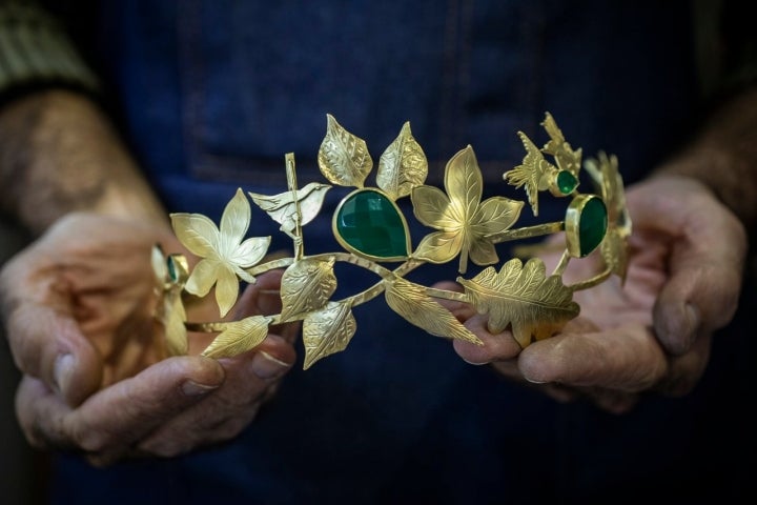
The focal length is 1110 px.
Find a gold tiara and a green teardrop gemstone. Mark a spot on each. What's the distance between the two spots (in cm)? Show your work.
Gold tiara: pixel (392, 243), depth ≈ 36.3 cm
Green teardrop gemstone: pixel (371, 226), depth ≈ 36.1 cm
Gap in the image plane ≈ 0.9 cm
Depth gap = 36.3 - 36.1 = 0.2 cm
Straight-line distance = √(gap in the image plane² + depth gap²) = √(0.9² + 0.2²) = 0.9 cm
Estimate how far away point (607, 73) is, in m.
0.47
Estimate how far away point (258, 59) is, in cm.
46.2
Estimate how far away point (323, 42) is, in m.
0.46
